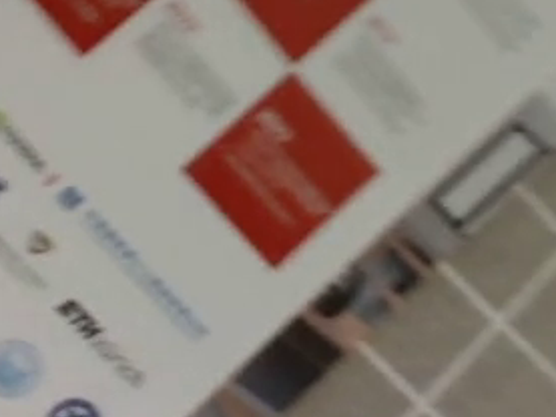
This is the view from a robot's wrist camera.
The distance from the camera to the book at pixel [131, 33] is 39 centimetres.
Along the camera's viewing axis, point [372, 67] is 41 centimetres out.
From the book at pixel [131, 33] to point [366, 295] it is 11 centimetres.
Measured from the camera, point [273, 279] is 40 centimetres away.
